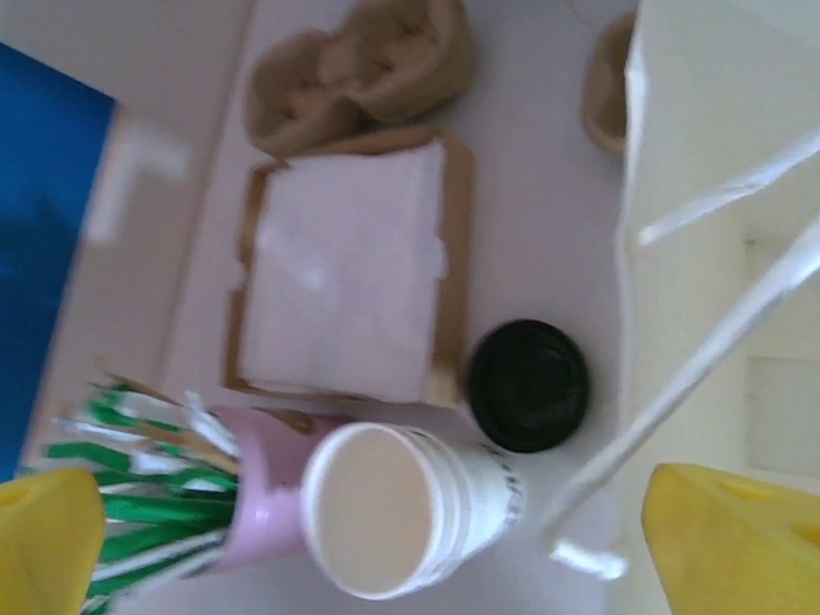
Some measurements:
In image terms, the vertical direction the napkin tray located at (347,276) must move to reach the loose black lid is down.
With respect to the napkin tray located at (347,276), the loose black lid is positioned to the right in the frame.
